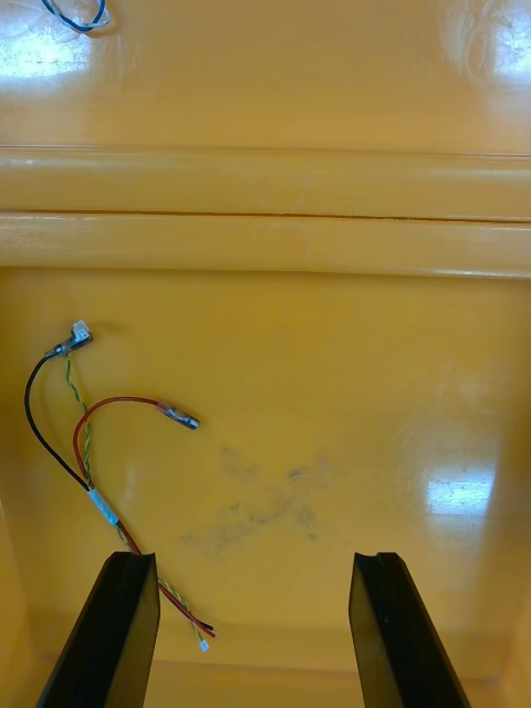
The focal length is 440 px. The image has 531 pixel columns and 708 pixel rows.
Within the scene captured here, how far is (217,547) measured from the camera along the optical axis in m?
0.243

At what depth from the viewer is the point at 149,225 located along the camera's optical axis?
0.390 feet

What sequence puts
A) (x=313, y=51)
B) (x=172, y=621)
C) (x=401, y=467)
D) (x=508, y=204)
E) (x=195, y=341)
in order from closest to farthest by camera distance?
(x=508, y=204), (x=313, y=51), (x=195, y=341), (x=401, y=467), (x=172, y=621)

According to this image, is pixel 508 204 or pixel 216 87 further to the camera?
pixel 216 87

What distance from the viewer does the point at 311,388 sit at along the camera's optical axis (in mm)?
205

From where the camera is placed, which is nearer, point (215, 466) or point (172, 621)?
point (215, 466)

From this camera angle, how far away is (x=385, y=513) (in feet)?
0.755

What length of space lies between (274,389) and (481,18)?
0.161m

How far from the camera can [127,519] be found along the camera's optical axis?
0.780ft

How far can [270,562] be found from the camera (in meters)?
0.246

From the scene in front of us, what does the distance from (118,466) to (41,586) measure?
0.354ft

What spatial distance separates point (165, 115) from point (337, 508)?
0.200 metres

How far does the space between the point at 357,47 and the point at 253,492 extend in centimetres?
20.1

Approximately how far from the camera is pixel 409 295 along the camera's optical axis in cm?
18.7

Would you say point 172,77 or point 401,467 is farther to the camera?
point 401,467

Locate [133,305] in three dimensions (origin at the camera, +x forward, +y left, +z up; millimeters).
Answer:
(193, 54, 21)

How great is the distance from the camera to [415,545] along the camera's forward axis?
23.8 centimetres

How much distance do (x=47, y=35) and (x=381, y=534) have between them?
0.885ft

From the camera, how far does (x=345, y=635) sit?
26.6 cm

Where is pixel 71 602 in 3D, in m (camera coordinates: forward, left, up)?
(0.265, 0.113, -0.152)

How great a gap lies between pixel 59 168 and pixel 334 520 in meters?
0.205

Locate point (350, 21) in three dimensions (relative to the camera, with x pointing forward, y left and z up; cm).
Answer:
(15.3, -3.3, 11.8)

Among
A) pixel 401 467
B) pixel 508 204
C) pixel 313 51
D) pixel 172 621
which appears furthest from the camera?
pixel 172 621
